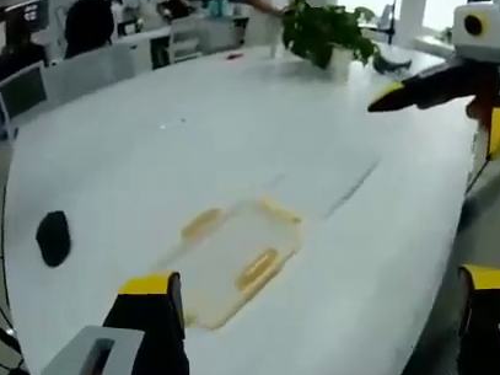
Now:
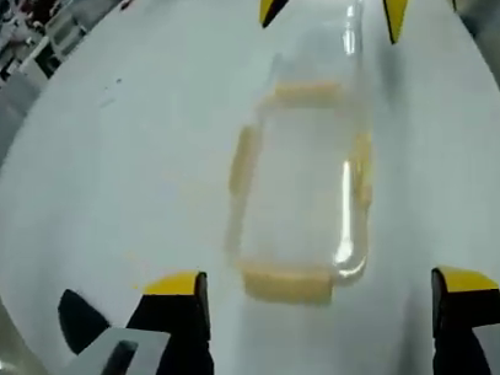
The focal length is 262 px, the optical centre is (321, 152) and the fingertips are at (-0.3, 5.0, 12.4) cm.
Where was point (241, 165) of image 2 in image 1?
[199, 226]
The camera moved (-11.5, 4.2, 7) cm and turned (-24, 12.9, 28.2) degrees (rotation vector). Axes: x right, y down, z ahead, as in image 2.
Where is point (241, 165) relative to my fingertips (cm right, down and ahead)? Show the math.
Same point in image 1: (199, 226)
Lens distortion: too large to triangulate
Depth: about 23.4 cm
Right of the camera: about -7.4 cm
Down from the camera: about 1.2 cm
Offset = (right, down, depth) - fingertips = (-7.4, 1.2, 23.4) - (-0.3, 5.0, 12.4) = (-7.1, -3.8, 11.0) cm
Between the fingers? no
